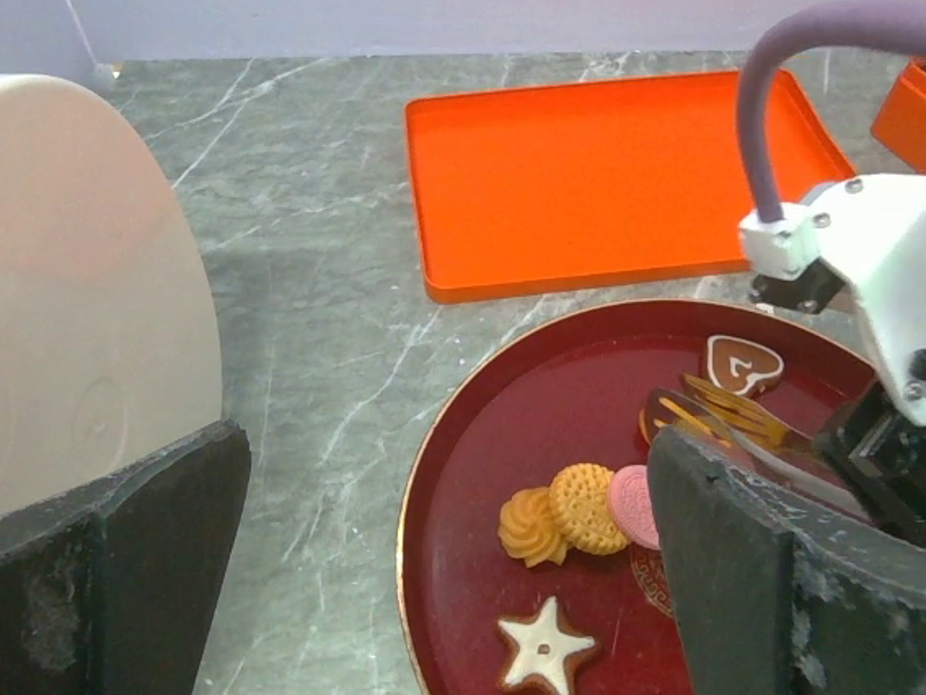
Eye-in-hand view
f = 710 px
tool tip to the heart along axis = 0.18 metres
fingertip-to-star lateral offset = right: 0.04 metres
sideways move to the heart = right: 0.16 metres
